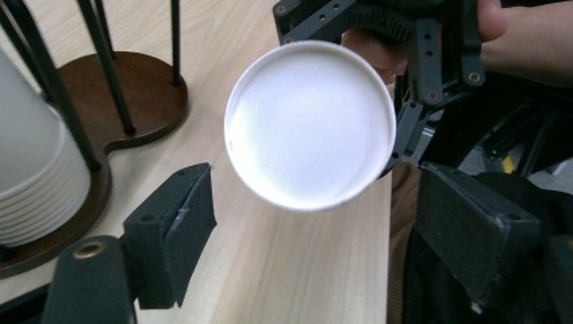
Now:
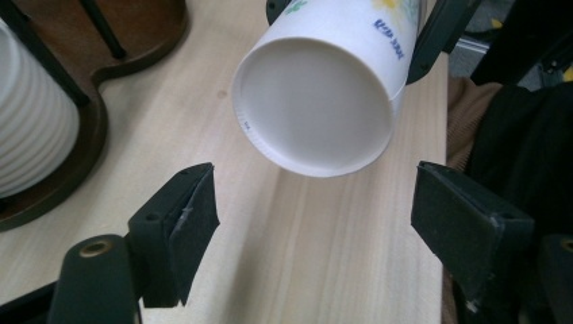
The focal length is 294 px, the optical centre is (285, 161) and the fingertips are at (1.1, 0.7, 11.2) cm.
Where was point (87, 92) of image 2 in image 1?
[99, 160]
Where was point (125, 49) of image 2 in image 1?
[135, 127]
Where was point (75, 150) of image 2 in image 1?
[82, 209]
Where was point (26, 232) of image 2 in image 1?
[24, 280]
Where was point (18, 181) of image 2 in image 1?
[32, 232]
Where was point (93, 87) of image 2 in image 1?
[104, 156]
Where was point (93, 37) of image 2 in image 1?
[110, 116]
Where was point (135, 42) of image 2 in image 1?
[144, 122]
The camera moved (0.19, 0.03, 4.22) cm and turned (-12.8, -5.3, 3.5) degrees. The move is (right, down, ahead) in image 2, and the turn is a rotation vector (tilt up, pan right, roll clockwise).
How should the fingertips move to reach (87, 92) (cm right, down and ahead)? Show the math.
Same point in image 1: (99, 160)
Lens distortion: small
With the camera's turn undone = (99, 160) rotated by (12.8, 5.3, -3.5) degrees = (130, 105)
Shift in x = 130 − 87 = 43 px
Pixels from centre = 130 − 285 = -155 px
Depth = (focal length × move right − pixels from centre × move ahead) ÷ shift = (294 × 0.19 − (-155) × 4.22) ÷ 43 = (55.86 − (-654.1)) ÷ 43 = 709.96 ÷ 43 = 16.5 cm
Right of the camera ≈ -11.3 cm
Down from the camera ≈ -3.9 cm
From the fingertips = (right, down, depth) − fingertips = (-11.3, -3.9, 16.5) − (1.1, 0.7, 11.2) = (-12.4, -4.6, 5.3) cm
Between the fingers? no
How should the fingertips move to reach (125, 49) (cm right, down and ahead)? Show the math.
Same point in image 1: (135, 127)
Lens distortion: small
With the camera's turn undone = (135, 127) rotated by (12.8, 5.3, -3.5) degrees = (158, 69)
Shift in x = 158 − 125 = 33 px
Pixels from centre = 158 − 285 = -127 px
Depth = (focal length × move right − pixels from centre × move ahead) ÷ shift = (294 × 0.19 − (-127) × 4.22) ÷ 33 = (55.86 − (-535.94)) ÷ 33 = 591.8 ÷ 33 = 17.9 cm
Right of the camera ≈ -9.9 cm
Down from the camera ≈ -6.9 cm
From the fingertips = (right, down, depth) − fingertips = (-9.9, -6.9, 17.9) − (1.1, 0.7, 11.2) = (-11.0, -7.6, 6.7) cm
Between the fingers? no
